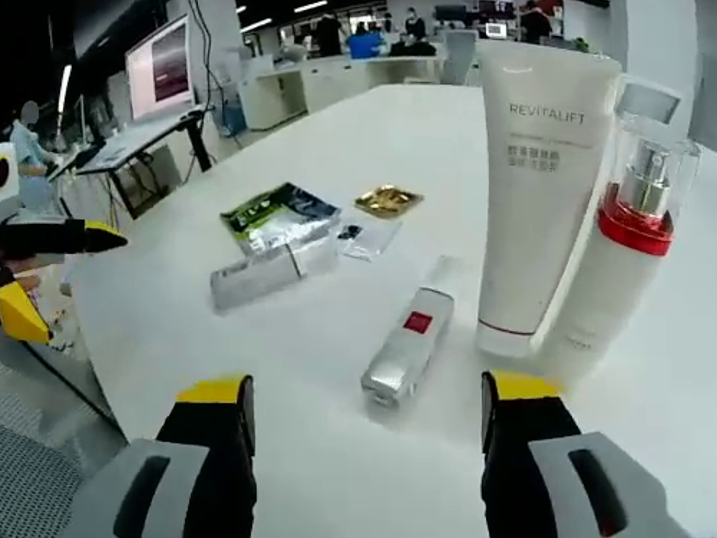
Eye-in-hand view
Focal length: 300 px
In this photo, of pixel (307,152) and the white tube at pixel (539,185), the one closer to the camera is the white tube at pixel (539,185).
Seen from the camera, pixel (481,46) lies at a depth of 0.088 metres.
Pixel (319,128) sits 0.650 metres from the camera.
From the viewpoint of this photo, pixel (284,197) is 0.407 metres away.
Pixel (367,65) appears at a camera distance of 2.138 metres.
